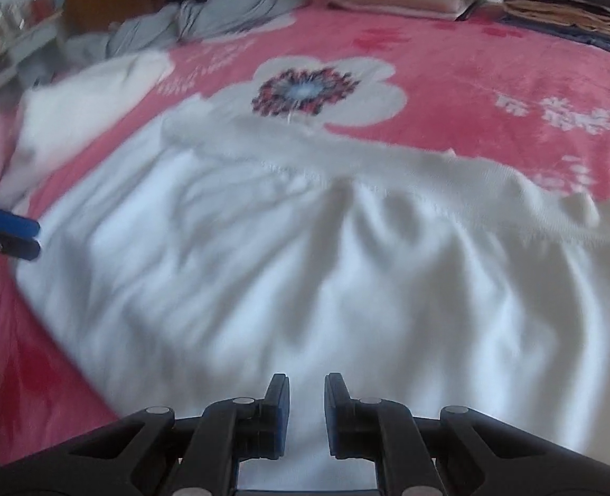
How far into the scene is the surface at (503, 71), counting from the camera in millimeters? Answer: 428
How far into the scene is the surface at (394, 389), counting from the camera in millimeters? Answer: 179
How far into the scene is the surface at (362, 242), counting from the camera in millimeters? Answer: 248
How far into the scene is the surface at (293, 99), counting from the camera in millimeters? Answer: 447
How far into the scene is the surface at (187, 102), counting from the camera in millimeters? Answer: 433
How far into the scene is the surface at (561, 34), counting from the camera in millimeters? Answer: 515
